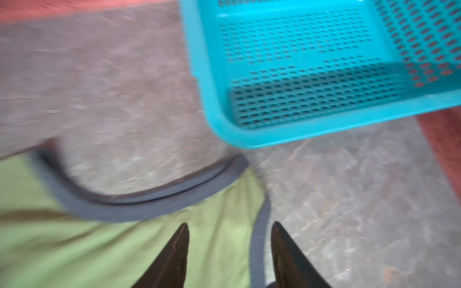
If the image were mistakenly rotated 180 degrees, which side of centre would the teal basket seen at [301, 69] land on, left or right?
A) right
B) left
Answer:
B)
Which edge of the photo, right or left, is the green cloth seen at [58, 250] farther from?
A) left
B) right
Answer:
B)
